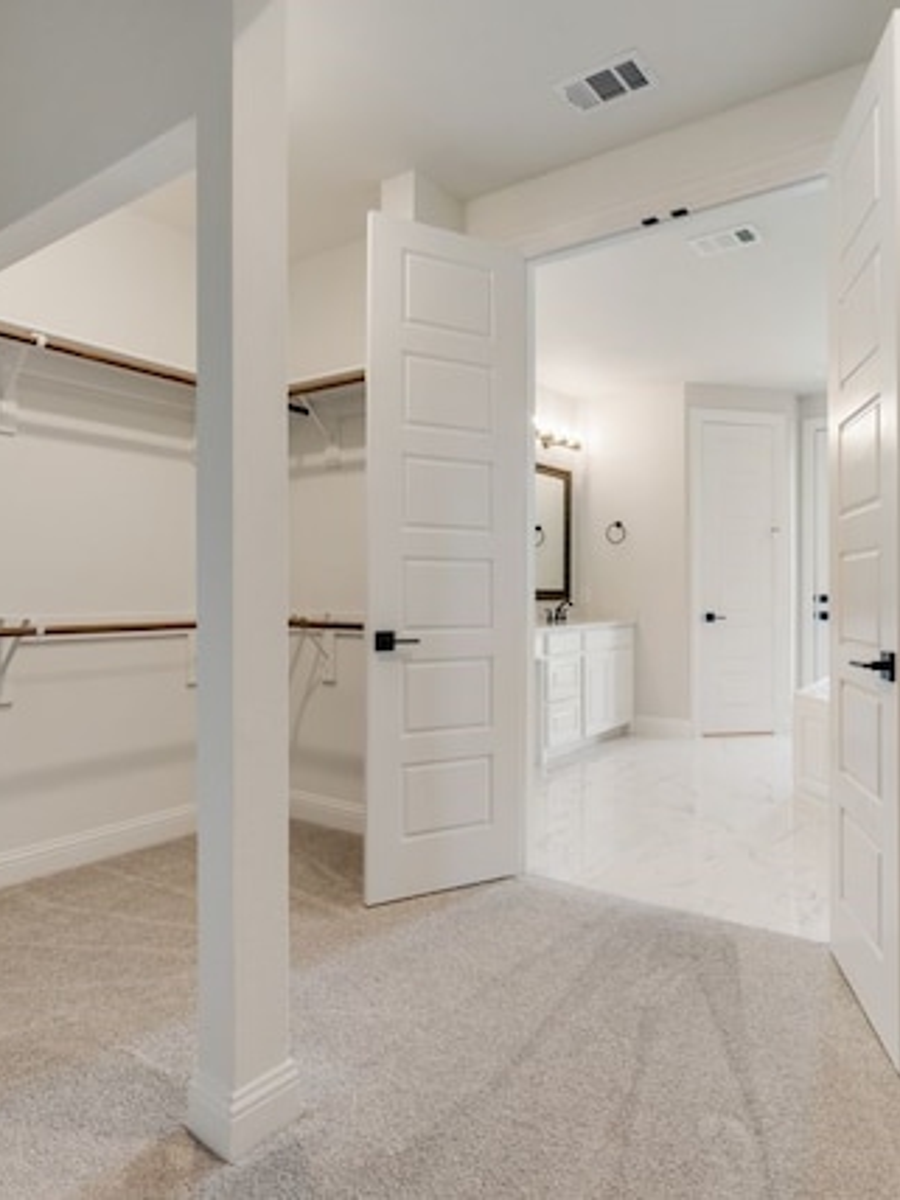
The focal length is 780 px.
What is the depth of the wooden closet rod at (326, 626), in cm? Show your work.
Edges: (287, 623), (365, 627)
Real span ≈ 34.1 cm
Span in the image = √((365 - 287)² + (627 - 623)²) = 78 px
Depth = focal length · real span / span in the image = 780 · 34.1 / 78 = 341.0 cm
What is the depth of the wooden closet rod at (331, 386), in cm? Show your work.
Edges: (287, 393), (366, 374)
Real span ≈ 33.2 cm
Span in the image = √((366 - 287)² + (393 - 374)²) = 81 px
Depth = focal length · real span / span in the image = 780 · 33.2 / 81 = 319.7 cm
